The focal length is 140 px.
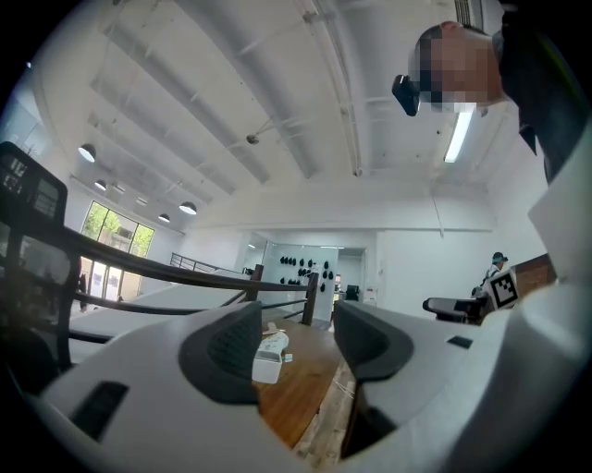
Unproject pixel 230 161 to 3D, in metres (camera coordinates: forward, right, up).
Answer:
(3.348, -1.814, 2.003)

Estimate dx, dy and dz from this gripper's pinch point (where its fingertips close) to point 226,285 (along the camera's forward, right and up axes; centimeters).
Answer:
(72.5, -47.8, -29.2)

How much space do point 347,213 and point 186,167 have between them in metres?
4.827

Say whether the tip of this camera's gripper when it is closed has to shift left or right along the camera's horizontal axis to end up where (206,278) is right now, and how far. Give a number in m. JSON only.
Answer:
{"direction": "left", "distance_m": 0.536}

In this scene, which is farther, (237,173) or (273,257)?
(273,257)

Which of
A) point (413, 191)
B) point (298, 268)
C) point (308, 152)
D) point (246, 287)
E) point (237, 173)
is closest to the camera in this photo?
point (246, 287)

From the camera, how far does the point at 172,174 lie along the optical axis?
3.666 meters

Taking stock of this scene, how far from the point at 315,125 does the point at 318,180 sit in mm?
1297

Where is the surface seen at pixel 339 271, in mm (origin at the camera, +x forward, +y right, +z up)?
(6802, 2186, -1897)

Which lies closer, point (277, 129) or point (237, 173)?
point (277, 129)

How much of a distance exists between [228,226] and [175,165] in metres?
2.741

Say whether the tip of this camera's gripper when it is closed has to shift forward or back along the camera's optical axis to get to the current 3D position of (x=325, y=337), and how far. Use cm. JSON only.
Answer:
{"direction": "forward", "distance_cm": 68.2}

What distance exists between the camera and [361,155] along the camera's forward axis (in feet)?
7.562

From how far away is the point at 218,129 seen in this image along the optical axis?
8.070 feet

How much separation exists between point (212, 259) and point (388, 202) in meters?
5.121

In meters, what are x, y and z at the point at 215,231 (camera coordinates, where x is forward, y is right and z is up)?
(4.543, -2.882, 0.096)

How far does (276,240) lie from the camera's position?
17.450ft

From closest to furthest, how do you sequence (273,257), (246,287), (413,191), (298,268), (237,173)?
(246,287)
(413,191)
(237,173)
(298,268)
(273,257)

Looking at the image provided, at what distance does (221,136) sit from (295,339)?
3.829m

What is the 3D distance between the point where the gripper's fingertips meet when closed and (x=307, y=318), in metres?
2.512

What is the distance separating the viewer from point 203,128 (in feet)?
7.811

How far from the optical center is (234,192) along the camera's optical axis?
467.0 centimetres

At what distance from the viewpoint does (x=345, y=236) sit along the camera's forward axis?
4.230 m

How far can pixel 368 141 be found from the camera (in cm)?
200.9

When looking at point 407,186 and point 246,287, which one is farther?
point 407,186

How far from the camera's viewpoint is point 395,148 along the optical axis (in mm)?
2042

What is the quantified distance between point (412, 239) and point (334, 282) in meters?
2.641
